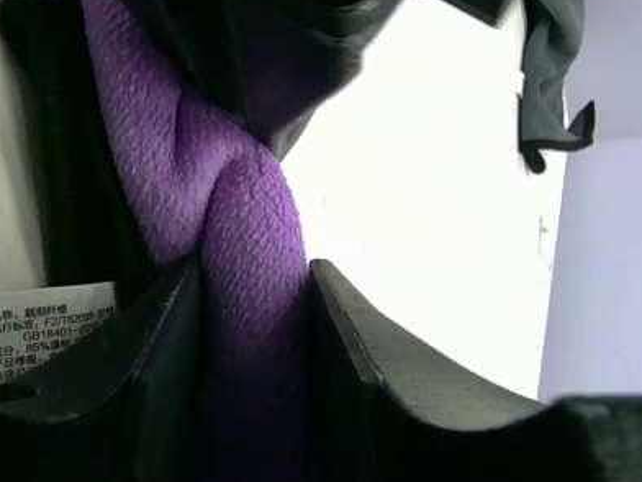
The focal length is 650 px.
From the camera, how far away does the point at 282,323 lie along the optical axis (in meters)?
0.129

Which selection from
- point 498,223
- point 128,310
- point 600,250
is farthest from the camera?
point 600,250

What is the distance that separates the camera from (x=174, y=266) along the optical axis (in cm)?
13.3

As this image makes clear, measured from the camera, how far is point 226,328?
12.8cm

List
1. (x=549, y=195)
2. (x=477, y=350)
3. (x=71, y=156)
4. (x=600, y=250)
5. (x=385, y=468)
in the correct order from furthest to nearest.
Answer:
(x=600, y=250) > (x=549, y=195) > (x=477, y=350) > (x=71, y=156) > (x=385, y=468)

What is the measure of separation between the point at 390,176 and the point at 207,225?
0.187 meters

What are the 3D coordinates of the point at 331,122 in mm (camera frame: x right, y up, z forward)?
(4, 47, 253)

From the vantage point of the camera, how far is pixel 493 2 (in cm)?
6.5

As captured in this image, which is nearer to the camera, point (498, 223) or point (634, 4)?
point (498, 223)

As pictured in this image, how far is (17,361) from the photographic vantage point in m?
0.122

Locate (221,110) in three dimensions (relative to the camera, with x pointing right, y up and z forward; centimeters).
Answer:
(-2.1, 2.8, 13.4)

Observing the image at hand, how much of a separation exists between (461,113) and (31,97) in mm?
330

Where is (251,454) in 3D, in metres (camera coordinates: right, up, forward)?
(-0.014, -0.041, 0.125)

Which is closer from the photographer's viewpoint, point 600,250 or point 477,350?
point 477,350

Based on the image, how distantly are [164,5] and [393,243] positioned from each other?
0.743 ft

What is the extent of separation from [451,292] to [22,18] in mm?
323

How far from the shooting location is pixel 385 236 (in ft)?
1.006

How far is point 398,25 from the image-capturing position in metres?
0.318

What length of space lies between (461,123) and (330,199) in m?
0.195

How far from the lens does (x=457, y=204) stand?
1.355 ft

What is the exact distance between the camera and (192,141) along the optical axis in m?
0.131

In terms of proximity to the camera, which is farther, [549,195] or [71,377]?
[549,195]

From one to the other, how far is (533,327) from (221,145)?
23.02 inches
